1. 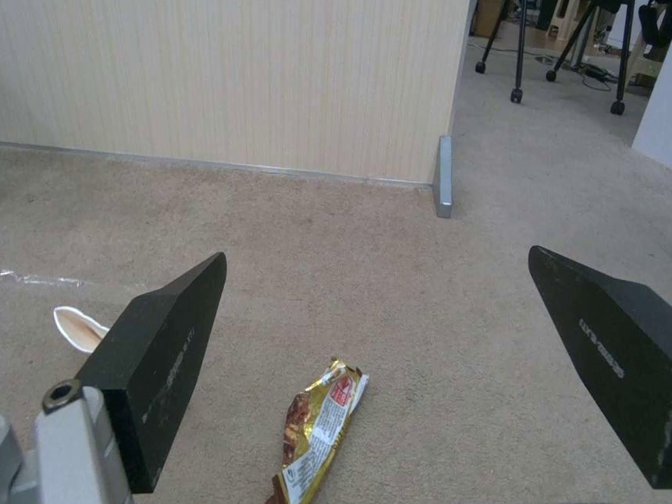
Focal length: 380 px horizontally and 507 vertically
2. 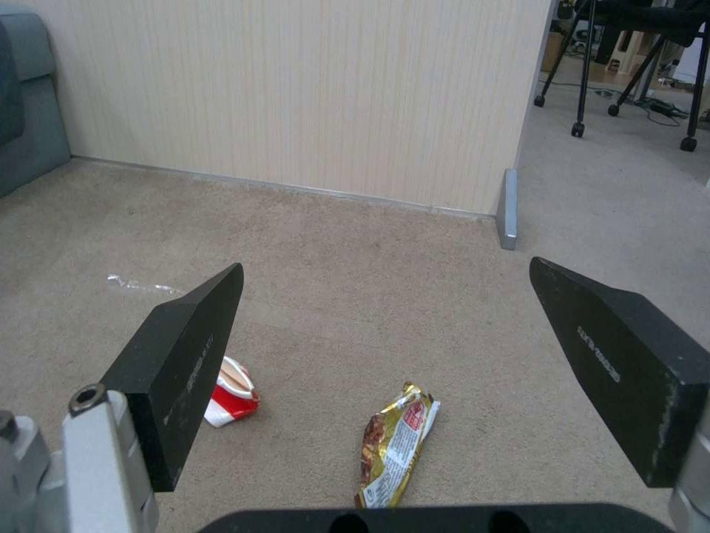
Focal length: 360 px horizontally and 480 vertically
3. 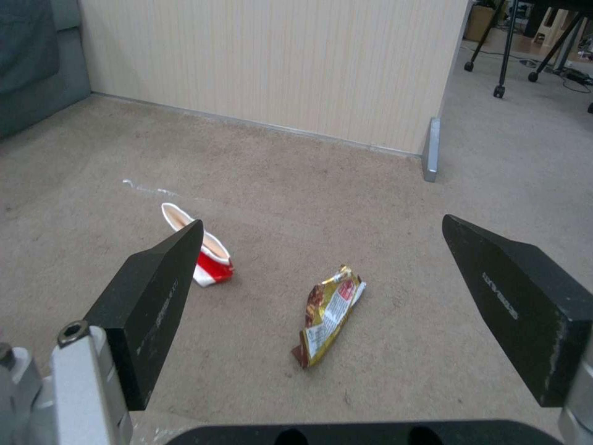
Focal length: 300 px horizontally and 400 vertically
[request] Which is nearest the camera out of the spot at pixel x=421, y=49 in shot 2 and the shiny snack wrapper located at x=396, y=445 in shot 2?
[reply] The shiny snack wrapper located at x=396, y=445 in shot 2 is the nearer one.
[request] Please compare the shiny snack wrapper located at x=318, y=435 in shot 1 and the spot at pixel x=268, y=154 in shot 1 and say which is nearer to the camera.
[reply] Pretty sure it's the shiny snack wrapper located at x=318, y=435 in shot 1.
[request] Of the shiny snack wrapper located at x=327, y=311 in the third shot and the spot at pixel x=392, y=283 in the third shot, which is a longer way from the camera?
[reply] The spot at pixel x=392, y=283 in the third shot is deeper.
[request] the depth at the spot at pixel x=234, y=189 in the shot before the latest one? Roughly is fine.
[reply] About 1012 mm from the camera.
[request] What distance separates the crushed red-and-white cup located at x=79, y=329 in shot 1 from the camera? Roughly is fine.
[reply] Somewhere near 476 mm.
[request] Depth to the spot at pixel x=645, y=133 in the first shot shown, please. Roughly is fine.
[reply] Maybe 1398 mm.
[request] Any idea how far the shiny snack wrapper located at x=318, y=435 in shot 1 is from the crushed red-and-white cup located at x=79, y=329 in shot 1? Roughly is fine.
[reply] Close to 311 mm.
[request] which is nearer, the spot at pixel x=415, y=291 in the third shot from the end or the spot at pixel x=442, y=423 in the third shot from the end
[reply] The spot at pixel x=442, y=423 in the third shot from the end, it seems.
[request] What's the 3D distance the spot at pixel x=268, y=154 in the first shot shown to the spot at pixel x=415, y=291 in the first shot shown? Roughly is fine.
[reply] Roughly 515 mm.
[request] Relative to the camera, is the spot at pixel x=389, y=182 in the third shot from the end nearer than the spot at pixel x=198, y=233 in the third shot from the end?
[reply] no
